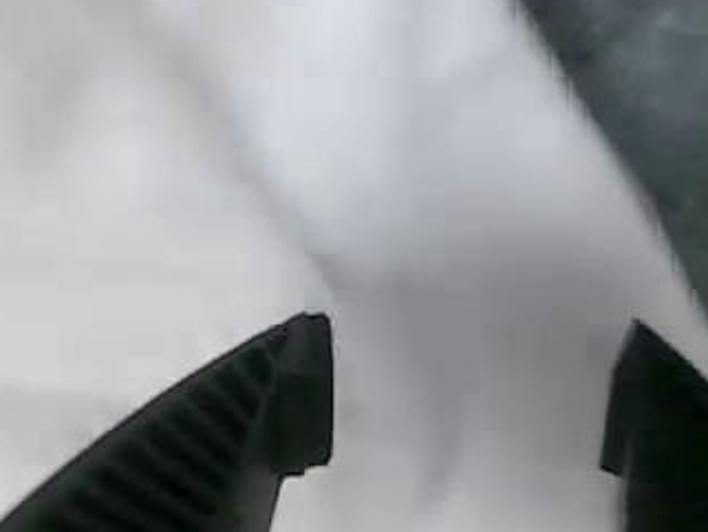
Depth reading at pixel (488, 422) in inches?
5.8
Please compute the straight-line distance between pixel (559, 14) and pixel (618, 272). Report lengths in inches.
1.4
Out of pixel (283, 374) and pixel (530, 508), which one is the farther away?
pixel (530, 508)
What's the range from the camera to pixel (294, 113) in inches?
5.1
